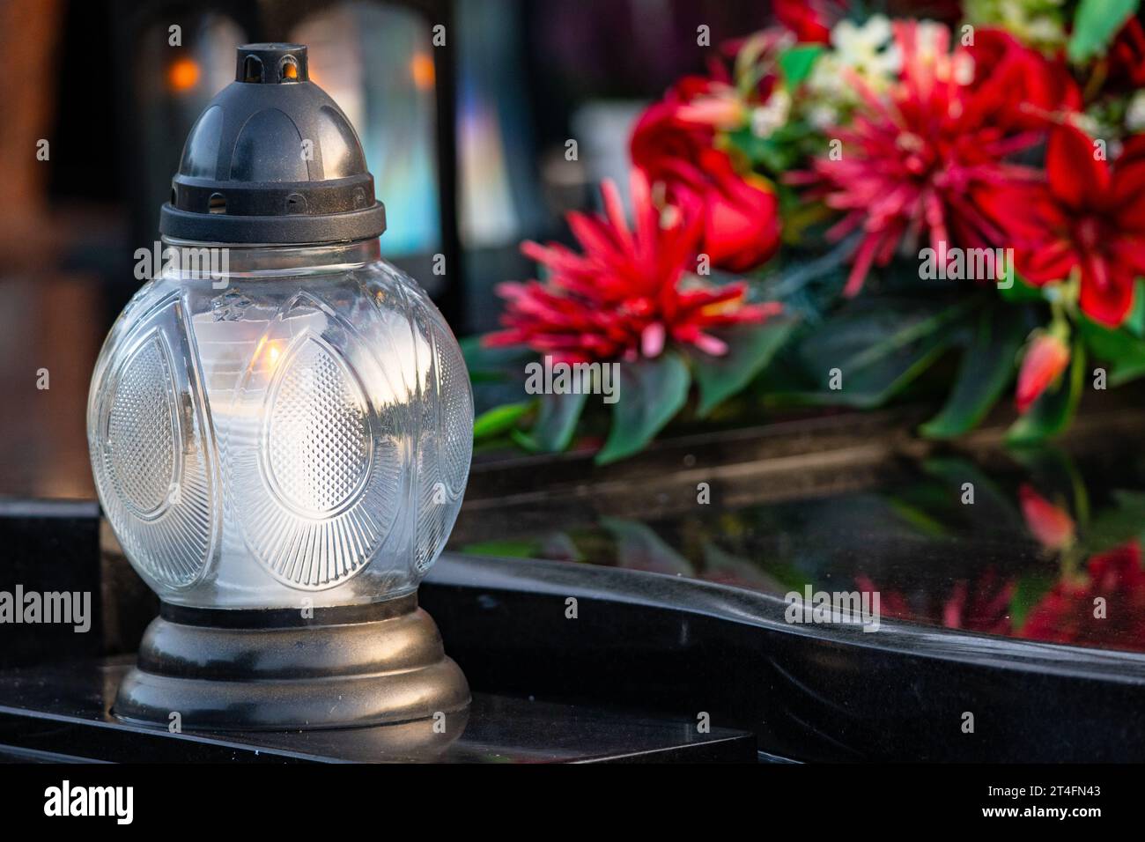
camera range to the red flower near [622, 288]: 134 centimeters
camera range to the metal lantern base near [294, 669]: 104 centimeters
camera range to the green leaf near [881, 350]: 144 centimeters
